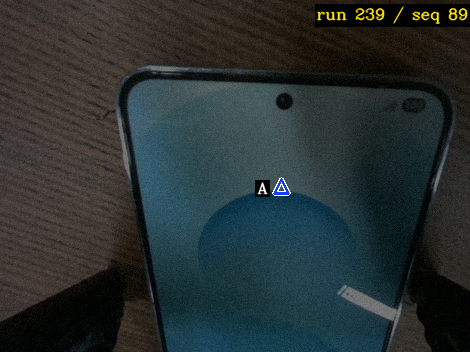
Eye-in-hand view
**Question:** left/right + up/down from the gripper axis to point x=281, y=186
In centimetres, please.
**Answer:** 0.2 right, 3.5 up

